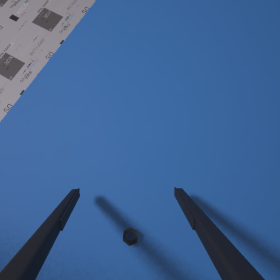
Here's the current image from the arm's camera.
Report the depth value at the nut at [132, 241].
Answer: About 13.5 centimetres.
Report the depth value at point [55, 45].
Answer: About 100.8 centimetres.
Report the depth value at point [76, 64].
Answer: About 17.4 centimetres.
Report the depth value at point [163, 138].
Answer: About 16.1 centimetres.
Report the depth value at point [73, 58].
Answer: About 17.5 centimetres.
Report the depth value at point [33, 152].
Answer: About 15.1 centimetres.
